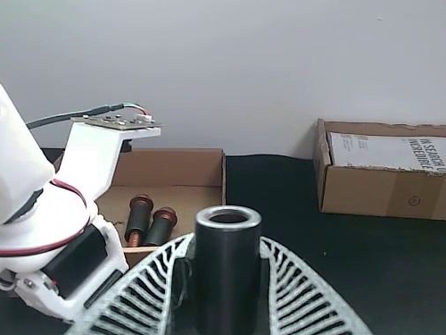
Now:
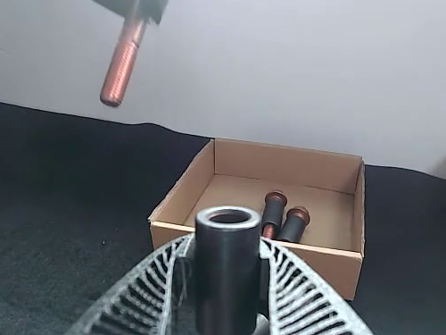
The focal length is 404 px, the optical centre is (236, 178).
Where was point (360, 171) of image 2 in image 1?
[223, 163]
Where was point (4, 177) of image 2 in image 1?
out of view
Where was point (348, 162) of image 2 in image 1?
[210, 155]
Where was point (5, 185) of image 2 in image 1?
out of view
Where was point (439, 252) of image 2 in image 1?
[301, 228]
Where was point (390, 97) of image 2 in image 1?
[243, 88]
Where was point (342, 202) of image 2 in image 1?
[210, 196]
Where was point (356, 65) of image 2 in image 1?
[206, 59]
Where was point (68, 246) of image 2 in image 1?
out of view
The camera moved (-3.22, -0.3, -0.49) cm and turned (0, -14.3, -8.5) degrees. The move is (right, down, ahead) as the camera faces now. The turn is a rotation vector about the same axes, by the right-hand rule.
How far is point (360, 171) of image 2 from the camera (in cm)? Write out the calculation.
Match in image 1: (223, 163)
Lens distortion: small
Without the rotation = (223, 163) rotated by (0, 14.3, 8.5) degrees = (327, 168)
Parallax in x = 327 - 360 = -33 px
Pixels from centre = 327 - 236 = 91 px
Depth = (focal length * move right - pixels from centre * move ahead) / parallax = (404 * (-3.22) - 91 * (-0.49)) / (-33) = (-1300.88 - (-44.59)) / (-33) = -1256.29 / (-33) = 38.1 cm
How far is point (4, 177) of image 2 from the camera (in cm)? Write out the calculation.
Match in image 1: out of view, so can't triangulate
Estimated depth ≈ 44.1 cm
